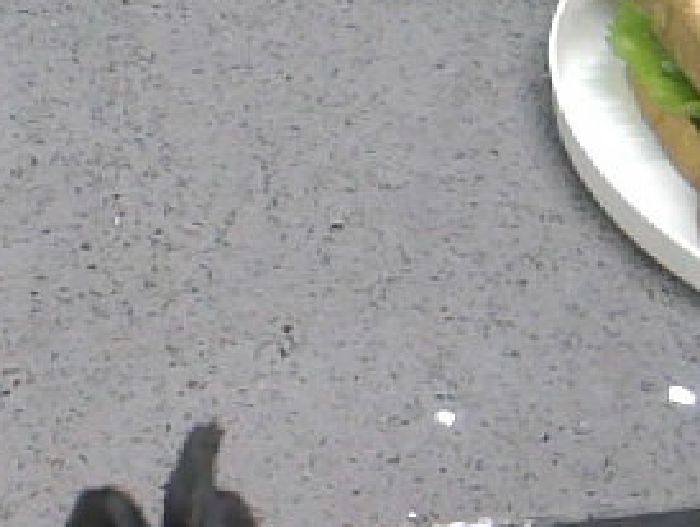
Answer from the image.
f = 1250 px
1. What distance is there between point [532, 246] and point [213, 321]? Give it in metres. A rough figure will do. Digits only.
0.10
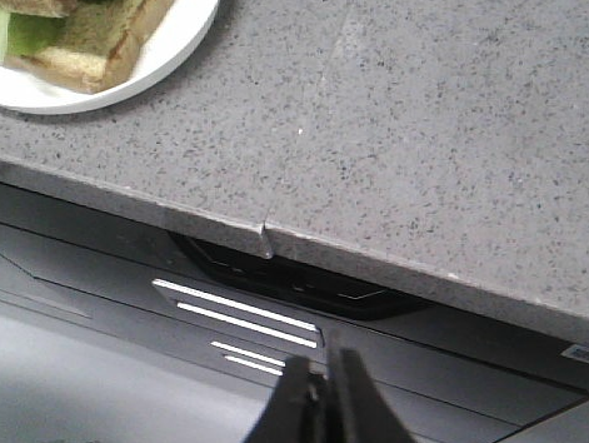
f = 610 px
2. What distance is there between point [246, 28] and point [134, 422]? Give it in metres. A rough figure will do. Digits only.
0.93
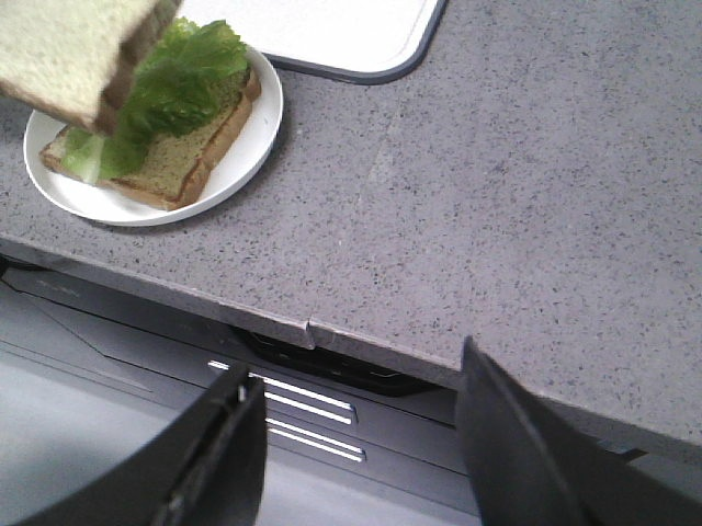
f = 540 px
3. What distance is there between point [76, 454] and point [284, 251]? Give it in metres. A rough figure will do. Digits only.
1.03
